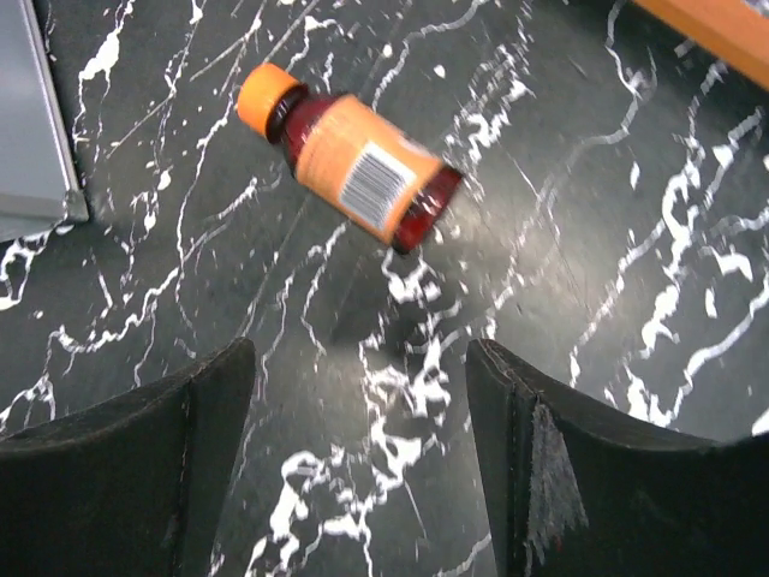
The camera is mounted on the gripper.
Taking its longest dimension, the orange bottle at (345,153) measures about 9.9 cm.
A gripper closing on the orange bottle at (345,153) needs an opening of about 3.9 cm.
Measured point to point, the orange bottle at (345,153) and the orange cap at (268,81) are 4.8 cm apart.
